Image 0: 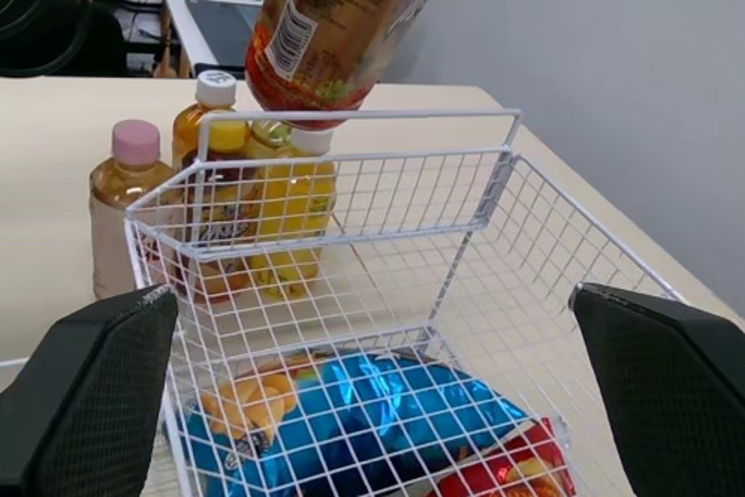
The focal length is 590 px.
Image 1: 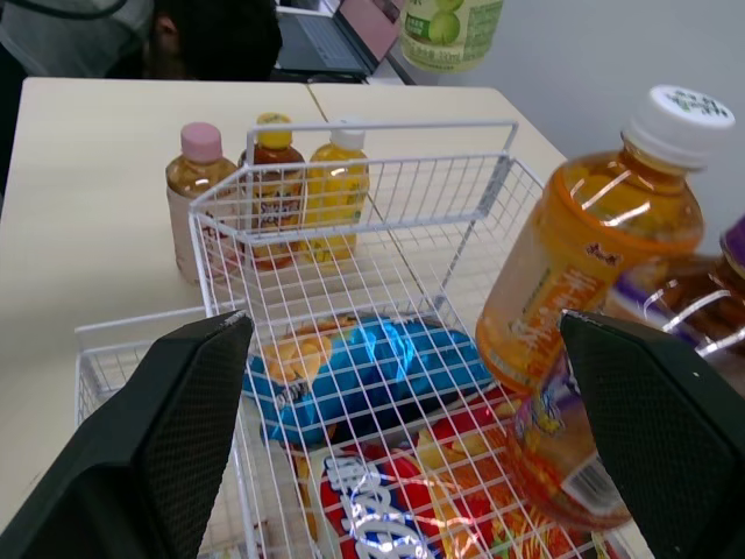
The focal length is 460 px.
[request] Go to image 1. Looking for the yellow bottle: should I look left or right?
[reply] Right.
